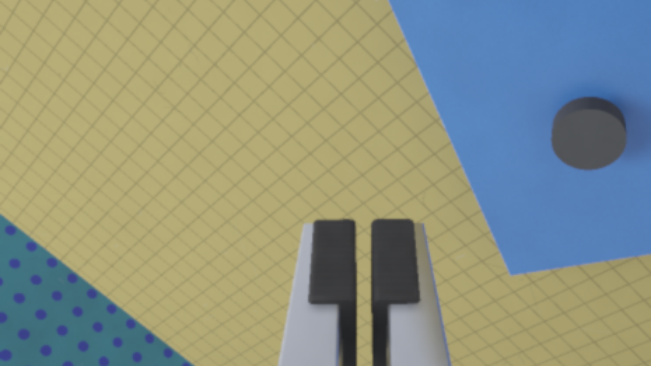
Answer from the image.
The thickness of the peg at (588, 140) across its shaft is 2.1 centimeters.
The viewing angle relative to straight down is 41 degrees.
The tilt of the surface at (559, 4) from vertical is 90 degrees.
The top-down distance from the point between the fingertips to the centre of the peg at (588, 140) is 5.0 centimeters.
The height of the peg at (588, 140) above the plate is 0.8 centimeters.
